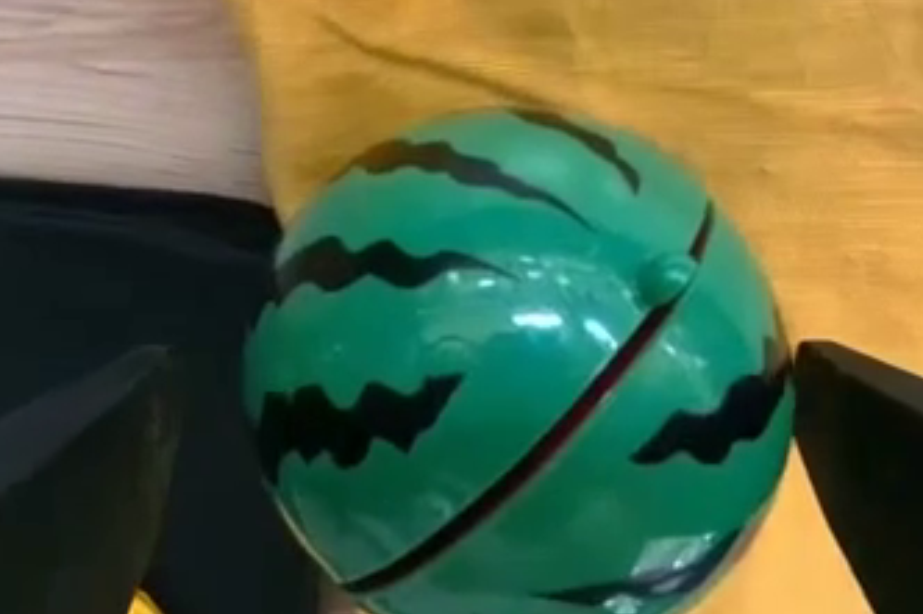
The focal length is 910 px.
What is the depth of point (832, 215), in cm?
12.8
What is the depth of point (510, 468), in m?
0.08
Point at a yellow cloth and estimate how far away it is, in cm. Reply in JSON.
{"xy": [896, 59], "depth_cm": 11.8}
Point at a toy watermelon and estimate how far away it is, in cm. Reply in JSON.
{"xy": [521, 384], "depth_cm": 7.9}
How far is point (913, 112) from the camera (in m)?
0.12
